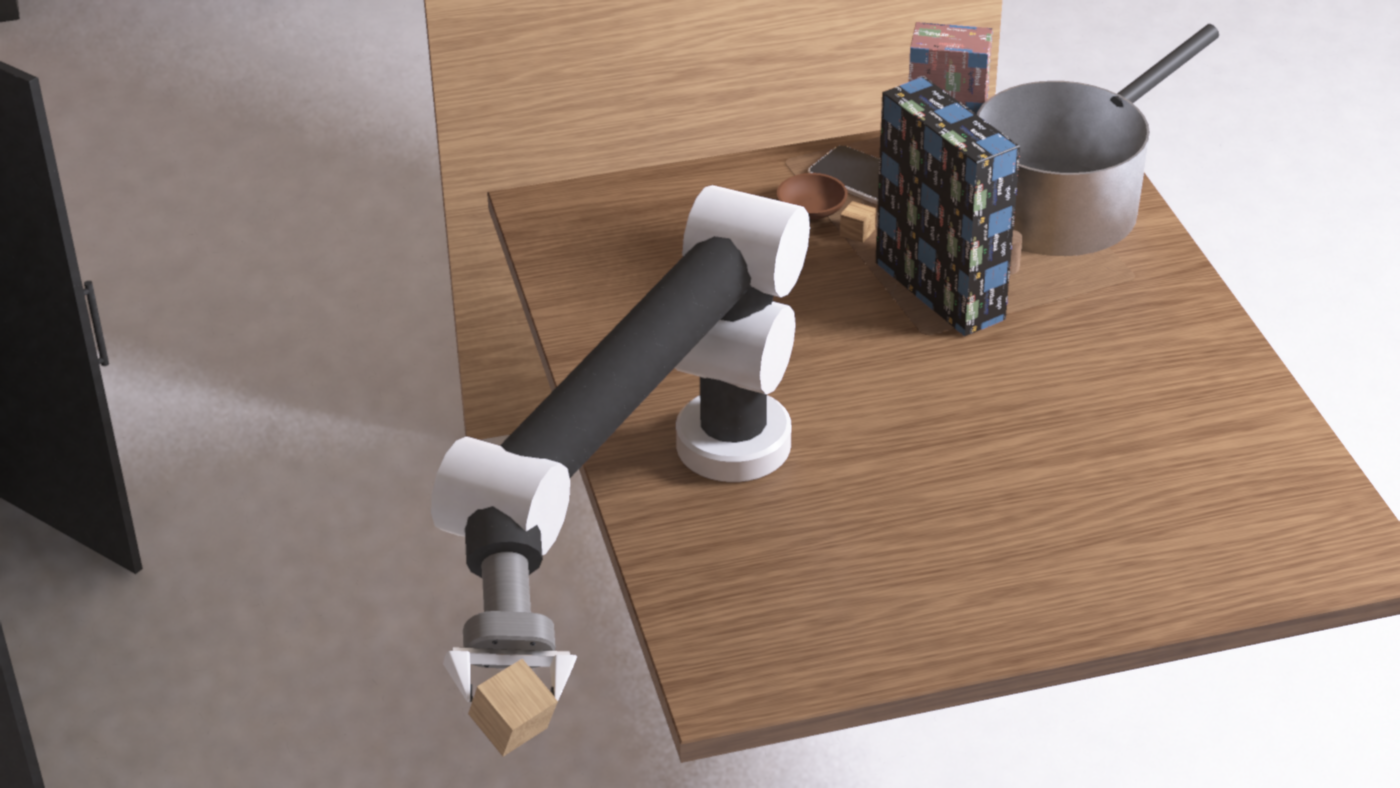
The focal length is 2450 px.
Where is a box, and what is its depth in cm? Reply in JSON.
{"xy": [946, 204], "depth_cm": 264.2}
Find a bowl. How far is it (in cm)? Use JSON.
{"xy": [813, 194], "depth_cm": 292.1}
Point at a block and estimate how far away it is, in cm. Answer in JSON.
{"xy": [857, 221], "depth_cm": 283.6}
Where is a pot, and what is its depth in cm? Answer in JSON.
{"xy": [1080, 144], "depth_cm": 294.5}
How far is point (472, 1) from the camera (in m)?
3.166
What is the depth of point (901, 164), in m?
2.692
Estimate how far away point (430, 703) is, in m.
3.201
